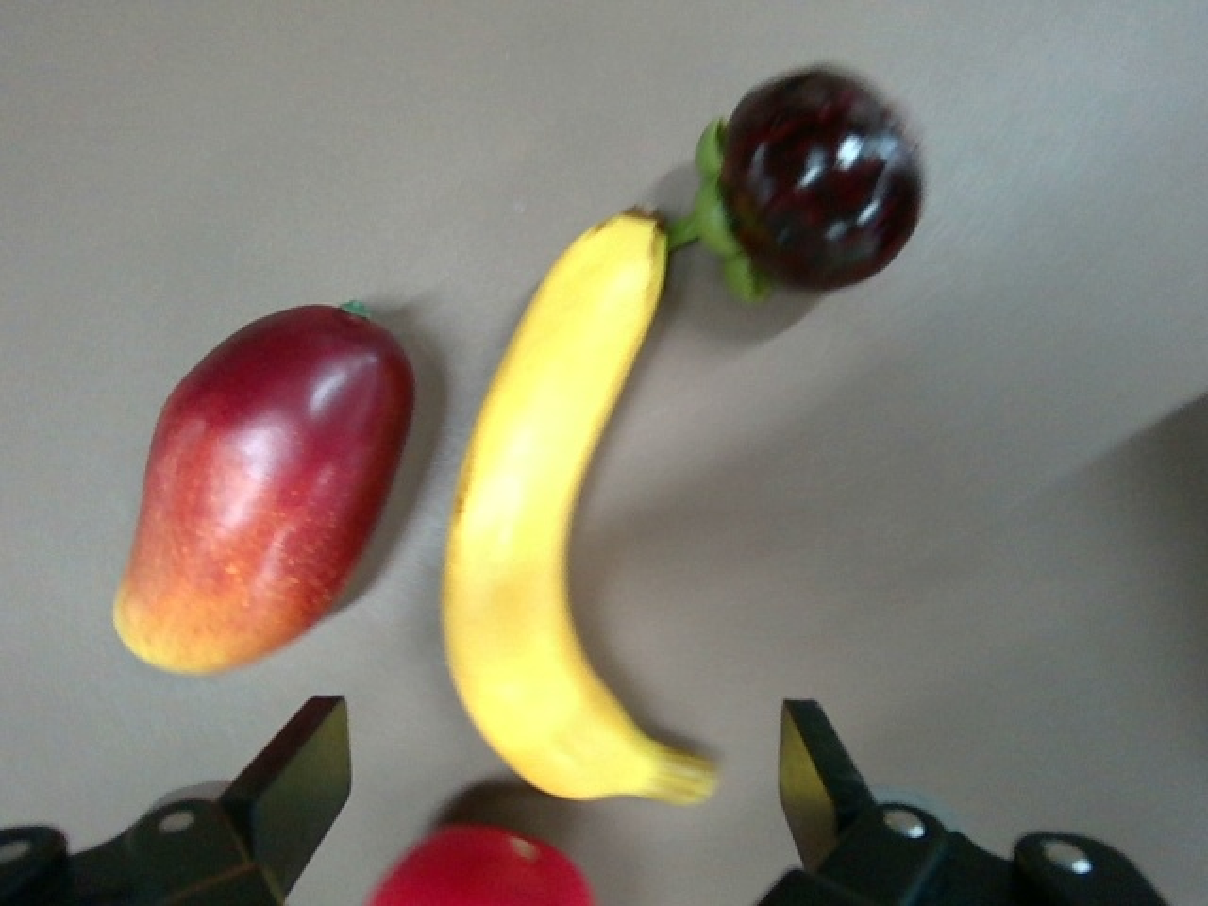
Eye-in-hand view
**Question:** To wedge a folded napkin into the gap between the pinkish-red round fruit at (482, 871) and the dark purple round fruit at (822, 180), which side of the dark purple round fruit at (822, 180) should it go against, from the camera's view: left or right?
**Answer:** left

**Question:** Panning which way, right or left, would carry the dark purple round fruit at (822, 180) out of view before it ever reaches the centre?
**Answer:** left

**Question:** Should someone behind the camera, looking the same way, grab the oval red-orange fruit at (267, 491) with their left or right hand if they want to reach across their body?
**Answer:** right

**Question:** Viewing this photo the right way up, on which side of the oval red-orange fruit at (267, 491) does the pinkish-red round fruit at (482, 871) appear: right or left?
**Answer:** right

